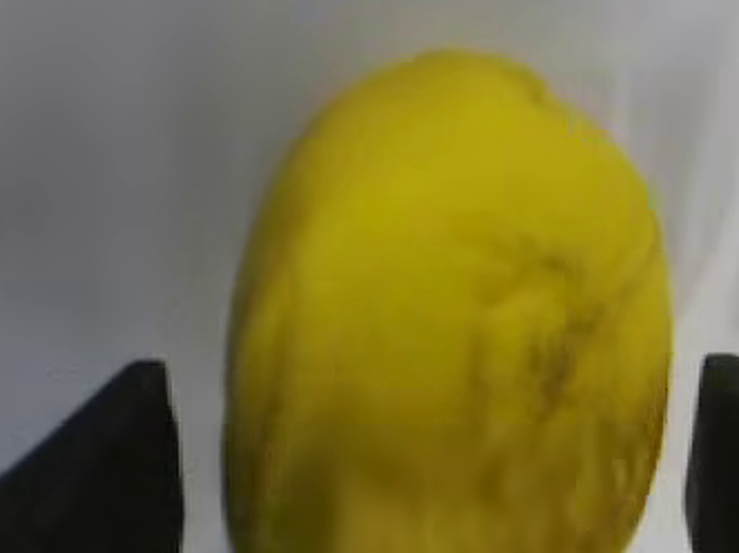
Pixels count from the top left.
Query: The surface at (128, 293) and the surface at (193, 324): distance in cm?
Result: The segment joining the surface at (128, 293) and the surface at (193, 324) has a length of 0.9 centimeters.
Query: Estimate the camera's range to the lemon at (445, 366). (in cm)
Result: The camera depth at the lemon at (445, 366) is 9.9 centimeters.
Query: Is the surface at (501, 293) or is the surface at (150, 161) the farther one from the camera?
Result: Ranking the surface at (501, 293) and the surface at (150, 161) by depth, the farther comes out as the surface at (150, 161).
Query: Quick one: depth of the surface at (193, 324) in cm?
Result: The distance between the camera and the surface at (193, 324) comes out to 14.2 centimeters.
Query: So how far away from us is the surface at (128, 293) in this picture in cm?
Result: The distance from the camera to the surface at (128, 293) is 14.1 centimeters.
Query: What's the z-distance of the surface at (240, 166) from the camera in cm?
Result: The camera is separated from the surface at (240, 166) by 13.4 centimeters.
